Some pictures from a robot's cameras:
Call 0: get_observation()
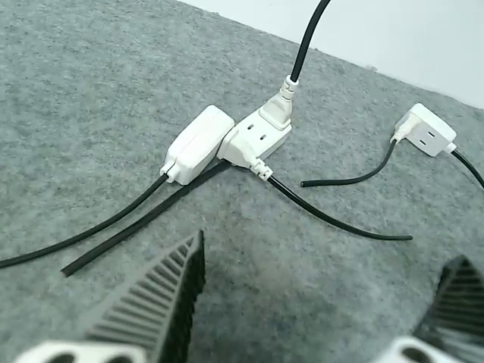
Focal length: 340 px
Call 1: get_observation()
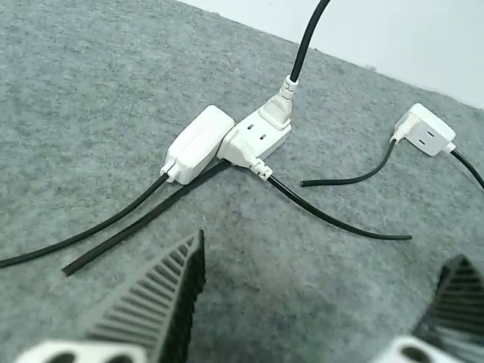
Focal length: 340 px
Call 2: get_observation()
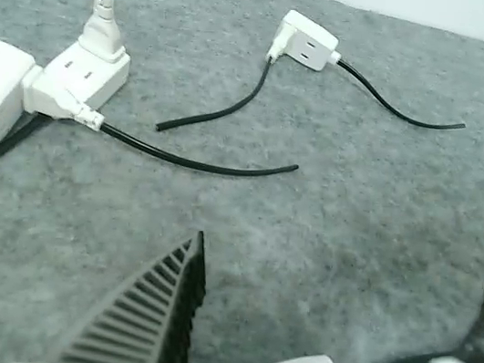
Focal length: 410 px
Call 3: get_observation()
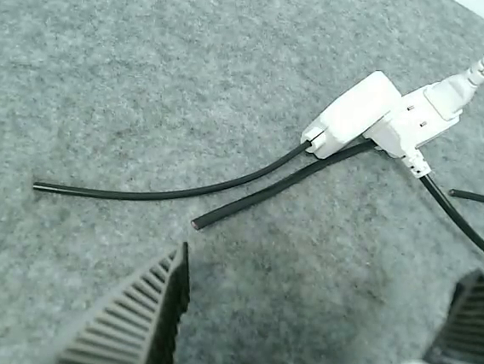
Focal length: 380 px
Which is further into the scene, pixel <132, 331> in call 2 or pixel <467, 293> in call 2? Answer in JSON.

{"answer": "pixel <467, 293> in call 2"}

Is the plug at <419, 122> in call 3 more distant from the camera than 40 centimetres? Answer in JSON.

{"answer": false}

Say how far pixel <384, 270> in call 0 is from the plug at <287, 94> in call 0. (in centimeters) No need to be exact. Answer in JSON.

{"answer_cm": 14}

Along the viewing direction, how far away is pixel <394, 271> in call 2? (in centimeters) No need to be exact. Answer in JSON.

{"answer_cm": 24}

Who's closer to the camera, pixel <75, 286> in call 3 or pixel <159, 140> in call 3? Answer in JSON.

{"answer": "pixel <75, 286> in call 3"}

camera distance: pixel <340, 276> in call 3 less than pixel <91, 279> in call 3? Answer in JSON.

{"answer": false}

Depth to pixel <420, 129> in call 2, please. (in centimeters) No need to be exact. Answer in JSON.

{"answer_cm": 36}

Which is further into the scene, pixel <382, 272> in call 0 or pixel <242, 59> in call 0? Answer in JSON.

{"answer": "pixel <242, 59> in call 0"}

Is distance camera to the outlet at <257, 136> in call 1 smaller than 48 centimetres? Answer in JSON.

{"answer": true}

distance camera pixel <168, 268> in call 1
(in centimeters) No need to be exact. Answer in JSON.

{"answer_cm": 10}

